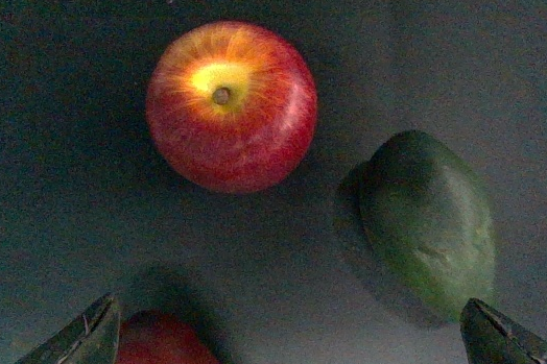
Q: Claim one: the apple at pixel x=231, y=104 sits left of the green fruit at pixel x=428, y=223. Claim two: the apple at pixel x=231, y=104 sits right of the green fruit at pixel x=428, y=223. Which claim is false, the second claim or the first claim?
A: the second claim
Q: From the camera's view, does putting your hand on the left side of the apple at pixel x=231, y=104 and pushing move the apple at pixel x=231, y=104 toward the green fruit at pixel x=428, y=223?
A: yes
